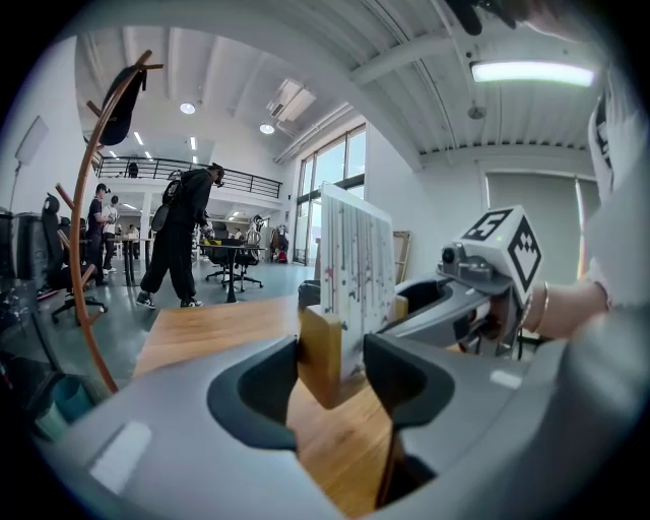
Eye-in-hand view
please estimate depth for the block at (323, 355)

3.0 inches

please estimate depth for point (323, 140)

167.2 inches

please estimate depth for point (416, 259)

95.0 inches

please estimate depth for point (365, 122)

133.8 inches

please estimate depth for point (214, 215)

195.2 inches

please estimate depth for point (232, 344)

15.2 inches

